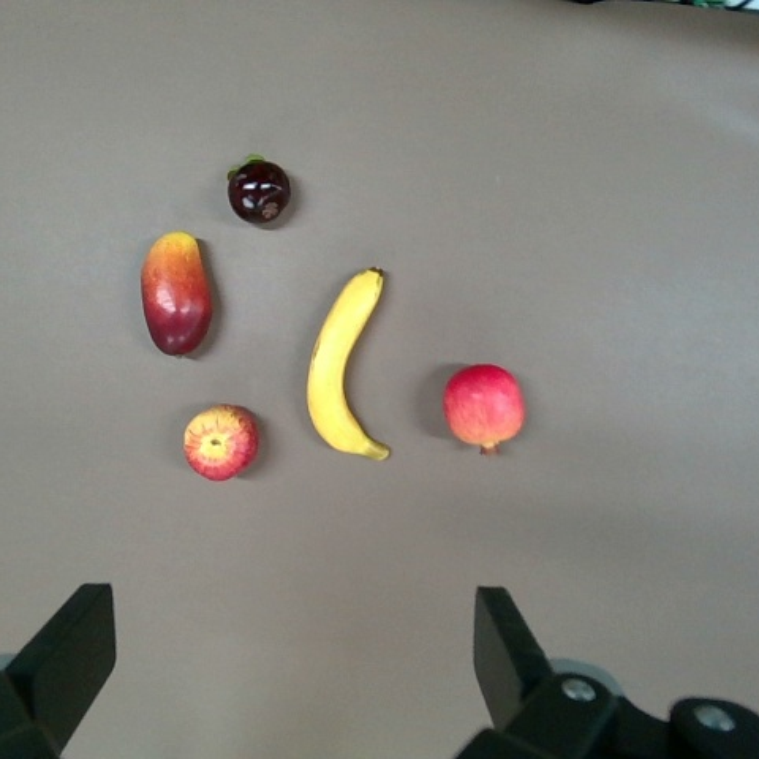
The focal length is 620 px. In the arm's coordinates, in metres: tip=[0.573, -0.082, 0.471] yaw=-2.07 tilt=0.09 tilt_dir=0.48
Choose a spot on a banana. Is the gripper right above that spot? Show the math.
Banana: at (332, 418)
Spot straight below the gripper: (357, 431)
Gap right in the image ≈ -0.024 m
Gap up in the image ≈ 0.014 m
Image right, in the arm's axes = (cos(yaw), sin(yaw)) = (cos(-2.07), sin(-2.07)) = (-0.479, -0.878)
Image up, in the arm's axes = (-sin(yaw), cos(yaw)) = (0.878, -0.479)
Move = gap right × image right + gap up × image up = -0.024 × (-0.479, -0.878) + 0.014 × (0.878, -0.479) = (0.024, 0.014) m
Goal = tip + move = (0.573, -0.082) + (0.024, 0.014) = (0.597, -0.068) m
Length of the move = √(0.024² + 0.014²) = 0.028 m
Lined up (within 0.02 m)? 0.028 ≥ 0.02, so no
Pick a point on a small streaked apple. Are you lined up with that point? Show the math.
Small streaked apple: at (220, 435)
Spot straight below the gripper: (357, 431)
Gap right in the image ≈ -0.129 m
Gap up in the image ≈ 0.001 m
Image right, in the arm's axes = (cos(yaw), sin(yaw)) = (cos(-2.07), sin(-2.07)) = (-0.479, -0.878)
Image up, in the arm's axes = (-sin(yaw), cos(yaw)) = (0.878, -0.479)
Move = gap right × image right + gap up × image up = -0.129 × (-0.479, -0.878) + 0.001 × (0.878, -0.479) = (0.063, 0.113) m
Goal = tip + move = (0.573, -0.082) + (0.063, 0.113) = (0.636, 0.031) m
Length of the move = √(0.063² + 0.113²) = 0.129 m
Lined up (within 0.02 m)? 0.129 ≥ 0.02, so no
